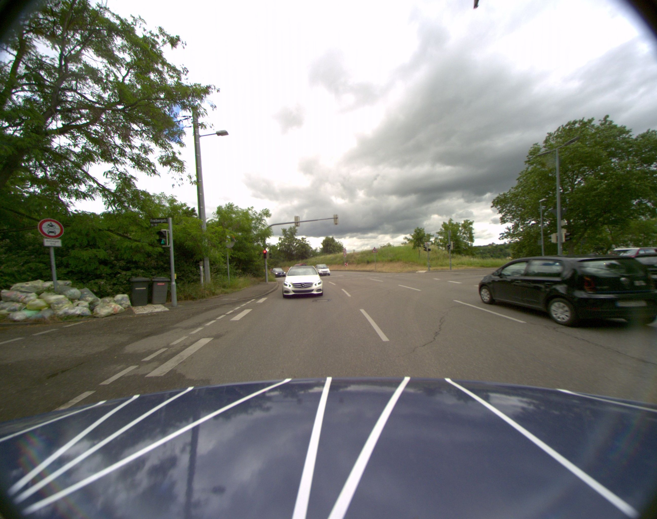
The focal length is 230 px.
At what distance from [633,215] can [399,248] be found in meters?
28.9

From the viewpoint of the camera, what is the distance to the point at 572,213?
27224 mm

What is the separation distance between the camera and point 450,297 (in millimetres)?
8967

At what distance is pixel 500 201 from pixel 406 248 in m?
16.8

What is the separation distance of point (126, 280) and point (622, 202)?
45.6m

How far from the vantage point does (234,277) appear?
1674 centimetres

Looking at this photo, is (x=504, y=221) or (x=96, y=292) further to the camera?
(x=504, y=221)

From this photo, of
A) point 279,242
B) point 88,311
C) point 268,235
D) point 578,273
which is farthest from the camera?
point 279,242

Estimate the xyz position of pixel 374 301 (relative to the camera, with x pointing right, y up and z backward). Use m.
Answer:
(1.74, -1.52, -8.94)

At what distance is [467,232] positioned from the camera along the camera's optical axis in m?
47.7

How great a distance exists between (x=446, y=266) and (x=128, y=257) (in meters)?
28.3

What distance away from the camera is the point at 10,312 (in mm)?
6139

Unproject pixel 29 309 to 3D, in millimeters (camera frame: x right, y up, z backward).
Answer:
(-8184, -1280, -6277)

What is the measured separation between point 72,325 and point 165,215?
18.8 feet

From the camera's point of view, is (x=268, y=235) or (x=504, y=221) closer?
(x=268, y=235)

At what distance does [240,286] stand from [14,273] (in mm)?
8343

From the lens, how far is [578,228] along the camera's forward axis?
3110cm

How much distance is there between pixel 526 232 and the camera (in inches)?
1199

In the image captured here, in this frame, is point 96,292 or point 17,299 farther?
point 96,292

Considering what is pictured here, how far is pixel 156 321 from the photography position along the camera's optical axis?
7.08 m

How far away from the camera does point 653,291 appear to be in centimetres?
349

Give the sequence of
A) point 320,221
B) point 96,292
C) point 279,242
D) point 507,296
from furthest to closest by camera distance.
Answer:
point 279,242 → point 320,221 → point 96,292 → point 507,296

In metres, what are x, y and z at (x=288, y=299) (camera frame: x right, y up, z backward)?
(-1.91, -1.76, -10.79)
